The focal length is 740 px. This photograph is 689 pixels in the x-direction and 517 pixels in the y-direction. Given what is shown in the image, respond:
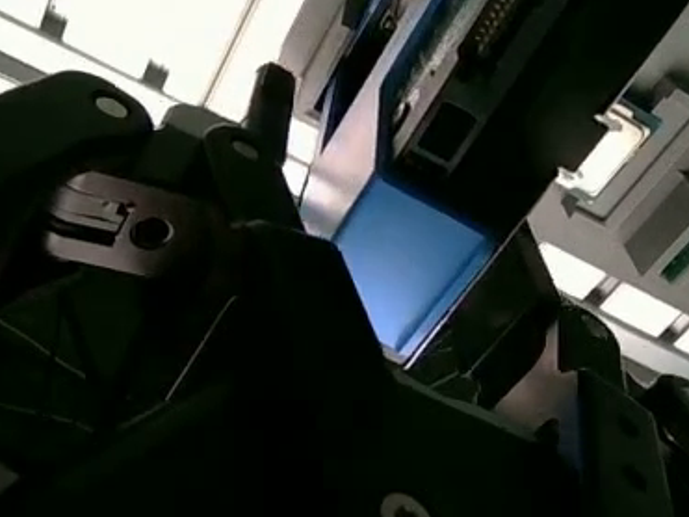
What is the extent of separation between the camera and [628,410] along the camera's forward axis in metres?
0.101

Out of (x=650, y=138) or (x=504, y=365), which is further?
(x=650, y=138)

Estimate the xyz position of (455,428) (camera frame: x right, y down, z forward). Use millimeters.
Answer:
(13, 20, 89)

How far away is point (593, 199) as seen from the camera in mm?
264

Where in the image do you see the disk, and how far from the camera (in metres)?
(474,19), 0.103 metres

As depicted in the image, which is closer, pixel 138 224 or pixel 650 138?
pixel 138 224

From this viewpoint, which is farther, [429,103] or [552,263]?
[552,263]

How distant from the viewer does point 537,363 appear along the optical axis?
121 mm

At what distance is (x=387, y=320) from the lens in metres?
0.121

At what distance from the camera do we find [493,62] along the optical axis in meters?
0.101

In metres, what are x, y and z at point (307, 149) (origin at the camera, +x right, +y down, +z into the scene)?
(-0.014, -0.041, 0.275)

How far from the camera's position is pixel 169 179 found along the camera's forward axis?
10.6 cm

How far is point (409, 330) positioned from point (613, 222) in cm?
17.5

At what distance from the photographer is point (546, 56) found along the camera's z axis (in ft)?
0.325

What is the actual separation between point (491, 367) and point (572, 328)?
0.049 feet

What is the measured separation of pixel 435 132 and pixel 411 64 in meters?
0.030

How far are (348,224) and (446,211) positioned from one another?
15mm

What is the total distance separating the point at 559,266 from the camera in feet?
0.987
